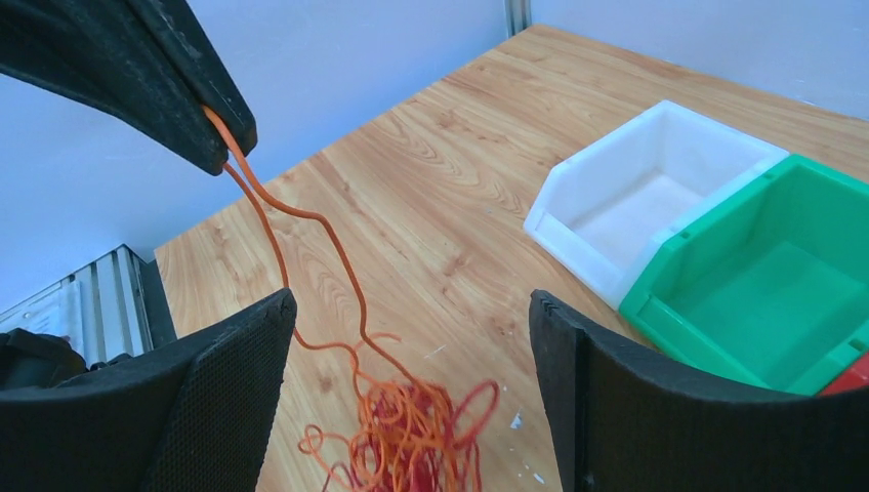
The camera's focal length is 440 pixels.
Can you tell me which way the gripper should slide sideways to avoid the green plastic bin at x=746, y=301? left
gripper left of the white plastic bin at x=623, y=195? yes
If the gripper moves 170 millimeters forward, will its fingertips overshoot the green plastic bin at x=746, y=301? yes
